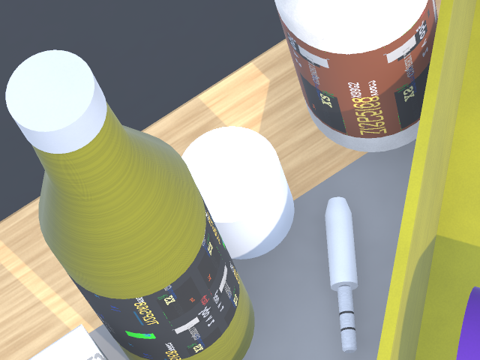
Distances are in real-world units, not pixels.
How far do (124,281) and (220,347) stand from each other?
0.10m

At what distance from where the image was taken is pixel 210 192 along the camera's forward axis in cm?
76.4

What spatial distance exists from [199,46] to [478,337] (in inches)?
31.76

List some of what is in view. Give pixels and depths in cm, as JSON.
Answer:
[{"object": "cylinder", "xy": [242, 189], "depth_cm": 76.2}, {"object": "bottle", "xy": [127, 220], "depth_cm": 63.2}]

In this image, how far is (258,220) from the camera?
2.504ft

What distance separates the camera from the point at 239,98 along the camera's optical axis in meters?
0.83

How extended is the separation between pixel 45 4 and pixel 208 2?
0.17m

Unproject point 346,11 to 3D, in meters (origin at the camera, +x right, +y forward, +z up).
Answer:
(0.042, 0.700, 0.067)

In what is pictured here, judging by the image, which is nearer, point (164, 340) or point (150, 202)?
point (150, 202)

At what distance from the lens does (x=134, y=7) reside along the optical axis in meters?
1.36

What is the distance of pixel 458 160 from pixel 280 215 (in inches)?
3.36

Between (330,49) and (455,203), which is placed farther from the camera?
(455,203)

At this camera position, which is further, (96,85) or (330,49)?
(330,49)

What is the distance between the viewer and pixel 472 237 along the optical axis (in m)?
0.78

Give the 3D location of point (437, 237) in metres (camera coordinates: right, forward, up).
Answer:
(0.087, 0.781, -0.025)

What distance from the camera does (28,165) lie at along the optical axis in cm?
145.5

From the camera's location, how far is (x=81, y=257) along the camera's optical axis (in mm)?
647

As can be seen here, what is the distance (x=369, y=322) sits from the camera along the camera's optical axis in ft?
2.54
